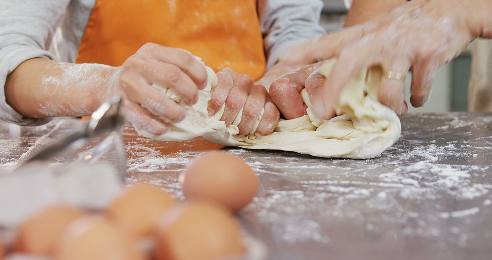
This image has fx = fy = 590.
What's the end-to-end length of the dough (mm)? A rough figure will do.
290
